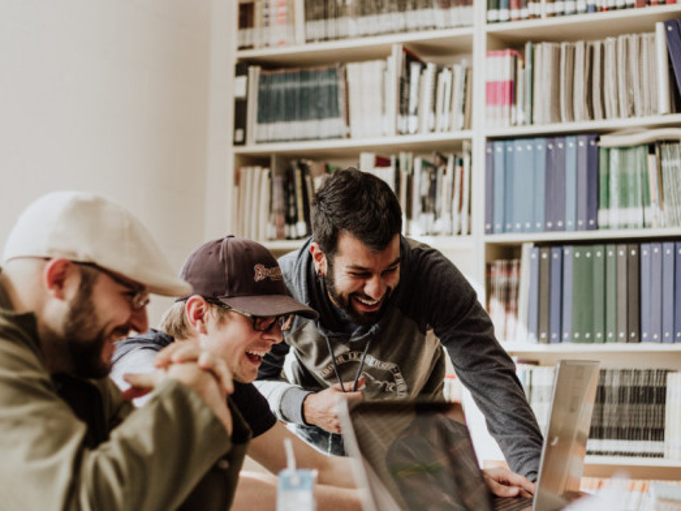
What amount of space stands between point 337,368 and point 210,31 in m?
2.11

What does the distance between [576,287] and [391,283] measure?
140 centimetres

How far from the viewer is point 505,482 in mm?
1751

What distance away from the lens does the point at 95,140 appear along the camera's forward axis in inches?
135

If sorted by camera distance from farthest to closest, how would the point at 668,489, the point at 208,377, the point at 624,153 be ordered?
1. the point at 624,153
2. the point at 668,489
3. the point at 208,377

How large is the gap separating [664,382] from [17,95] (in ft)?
7.60

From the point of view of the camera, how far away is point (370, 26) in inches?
148

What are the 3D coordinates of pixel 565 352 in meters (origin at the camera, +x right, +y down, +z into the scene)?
(0.80, 0.34, 3.46)

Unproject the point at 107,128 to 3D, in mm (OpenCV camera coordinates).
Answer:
(-842, -459, 3494)

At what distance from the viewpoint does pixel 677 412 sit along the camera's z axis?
3.24 m

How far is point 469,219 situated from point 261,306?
6.23ft

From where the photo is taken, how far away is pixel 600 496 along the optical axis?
1.82 meters

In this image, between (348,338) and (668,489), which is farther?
(348,338)

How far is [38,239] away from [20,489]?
319mm

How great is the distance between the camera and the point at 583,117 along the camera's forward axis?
3464 millimetres

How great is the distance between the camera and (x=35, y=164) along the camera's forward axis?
124 inches

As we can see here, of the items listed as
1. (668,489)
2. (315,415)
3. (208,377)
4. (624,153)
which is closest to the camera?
(208,377)

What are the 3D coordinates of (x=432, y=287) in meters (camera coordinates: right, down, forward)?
(0.22, 0.07, 2.29)

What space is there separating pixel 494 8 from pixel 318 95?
0.75 m

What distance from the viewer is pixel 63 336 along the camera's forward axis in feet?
3.84

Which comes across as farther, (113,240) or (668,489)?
(668,489)

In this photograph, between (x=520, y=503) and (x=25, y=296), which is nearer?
(x=25, y=296)

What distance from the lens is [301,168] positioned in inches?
153
